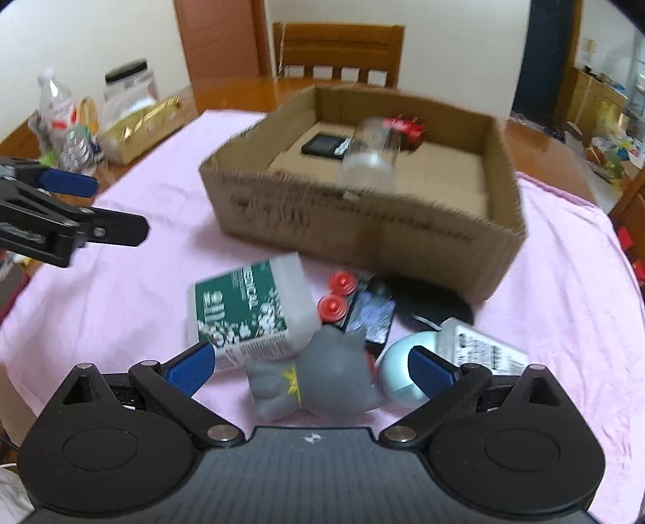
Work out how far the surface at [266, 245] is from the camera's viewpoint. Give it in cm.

~26.7 centimeters.

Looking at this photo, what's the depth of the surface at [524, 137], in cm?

~41.7 centimeters.

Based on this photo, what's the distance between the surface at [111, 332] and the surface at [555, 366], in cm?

~37.4 centimeters.

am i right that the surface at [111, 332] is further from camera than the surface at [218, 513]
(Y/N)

Y.

